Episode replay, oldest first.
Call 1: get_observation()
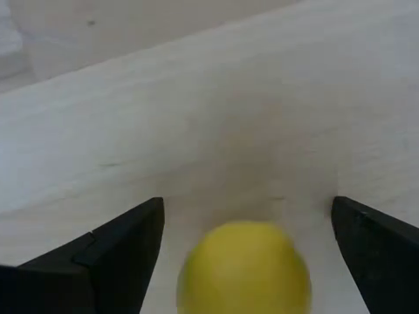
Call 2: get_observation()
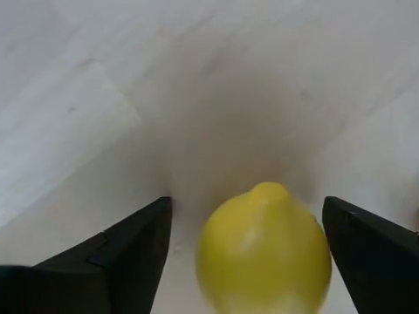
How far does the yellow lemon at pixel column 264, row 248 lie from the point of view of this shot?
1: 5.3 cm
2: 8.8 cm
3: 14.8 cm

2: 8.8 cm

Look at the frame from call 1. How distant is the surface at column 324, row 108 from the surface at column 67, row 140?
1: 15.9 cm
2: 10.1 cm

2: 10.1 cm

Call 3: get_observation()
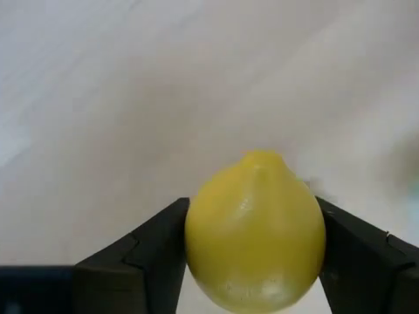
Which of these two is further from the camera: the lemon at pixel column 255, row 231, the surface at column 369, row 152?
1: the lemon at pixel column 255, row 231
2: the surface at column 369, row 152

2: the surface at column 369, row 152

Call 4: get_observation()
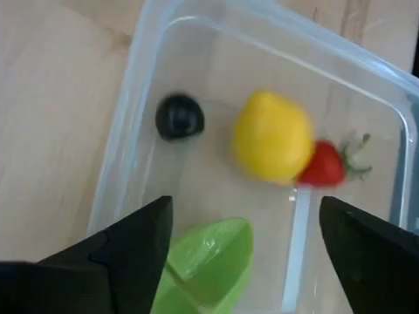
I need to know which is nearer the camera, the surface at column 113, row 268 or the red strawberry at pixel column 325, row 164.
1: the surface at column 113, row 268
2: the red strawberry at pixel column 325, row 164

1: the surface at column 113, row 268

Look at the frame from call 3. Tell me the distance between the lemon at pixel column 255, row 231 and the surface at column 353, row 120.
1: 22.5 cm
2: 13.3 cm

2: 13.3 cm

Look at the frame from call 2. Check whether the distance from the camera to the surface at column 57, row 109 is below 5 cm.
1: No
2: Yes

1: No

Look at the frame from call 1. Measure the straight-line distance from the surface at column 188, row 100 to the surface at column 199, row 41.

2.2 cm

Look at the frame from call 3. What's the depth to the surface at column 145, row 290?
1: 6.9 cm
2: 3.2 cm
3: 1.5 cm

1: 6.9 cm

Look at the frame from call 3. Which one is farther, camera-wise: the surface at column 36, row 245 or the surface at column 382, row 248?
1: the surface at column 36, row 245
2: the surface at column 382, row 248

1: the surface at column 36, row 245

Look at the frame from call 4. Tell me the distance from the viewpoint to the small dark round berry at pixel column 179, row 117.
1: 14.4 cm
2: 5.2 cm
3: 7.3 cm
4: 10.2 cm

1: 14.4 cm

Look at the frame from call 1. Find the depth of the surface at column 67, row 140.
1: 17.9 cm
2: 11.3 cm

2: 11.3 cm

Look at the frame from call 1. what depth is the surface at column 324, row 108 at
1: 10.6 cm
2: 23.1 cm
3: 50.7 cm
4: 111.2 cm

1: 10.6 cm

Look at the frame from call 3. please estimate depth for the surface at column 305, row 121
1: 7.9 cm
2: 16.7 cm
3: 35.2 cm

2: 16.7 cm

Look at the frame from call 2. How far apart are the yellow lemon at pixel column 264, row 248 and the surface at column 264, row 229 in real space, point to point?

0.6 cm

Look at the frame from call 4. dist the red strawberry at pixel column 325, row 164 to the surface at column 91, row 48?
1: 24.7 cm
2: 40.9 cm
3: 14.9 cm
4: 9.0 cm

3: 14.9 cm

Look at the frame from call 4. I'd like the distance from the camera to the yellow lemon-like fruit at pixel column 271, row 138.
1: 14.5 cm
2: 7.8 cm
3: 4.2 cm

1: 14.5 cm

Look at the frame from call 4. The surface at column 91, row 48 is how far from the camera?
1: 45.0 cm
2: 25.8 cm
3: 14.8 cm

3: 14.8 cm

